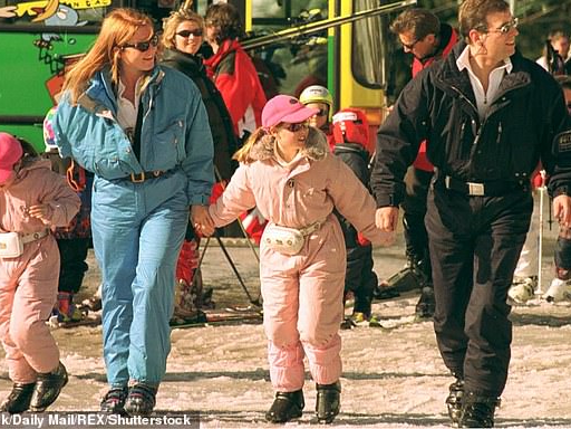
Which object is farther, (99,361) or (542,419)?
(99,361)

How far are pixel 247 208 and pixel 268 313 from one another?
55cm

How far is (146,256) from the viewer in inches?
686

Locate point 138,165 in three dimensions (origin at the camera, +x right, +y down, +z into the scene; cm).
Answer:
(-66, -22, 1740)

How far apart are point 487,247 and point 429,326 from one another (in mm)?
7225

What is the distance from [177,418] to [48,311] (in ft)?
3.02

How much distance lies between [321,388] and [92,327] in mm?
7038

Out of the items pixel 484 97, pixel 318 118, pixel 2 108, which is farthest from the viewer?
pixel 2 108

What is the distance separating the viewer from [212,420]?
692 inches

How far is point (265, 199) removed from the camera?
17562 millimetres

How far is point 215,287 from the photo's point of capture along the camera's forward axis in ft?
94.3

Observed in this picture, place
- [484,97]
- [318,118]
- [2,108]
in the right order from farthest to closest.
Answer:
[2,108]
[318,118]
[484,97]

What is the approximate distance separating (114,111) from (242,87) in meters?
8.59

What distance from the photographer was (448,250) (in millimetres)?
17347

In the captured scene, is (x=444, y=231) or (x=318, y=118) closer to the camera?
(x=444, y=231)

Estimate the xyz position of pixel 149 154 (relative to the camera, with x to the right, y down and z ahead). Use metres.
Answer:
(-0.61, -0.27, 17.44)

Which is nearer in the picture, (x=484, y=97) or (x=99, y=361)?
(x=484, y=97)

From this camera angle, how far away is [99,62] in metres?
17.7

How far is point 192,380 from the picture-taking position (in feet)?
66.8

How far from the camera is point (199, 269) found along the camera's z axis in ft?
82.2

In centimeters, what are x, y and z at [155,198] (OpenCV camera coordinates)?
(-59, -7, 1753)

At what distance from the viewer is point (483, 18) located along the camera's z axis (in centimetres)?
1694

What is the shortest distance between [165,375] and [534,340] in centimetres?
345
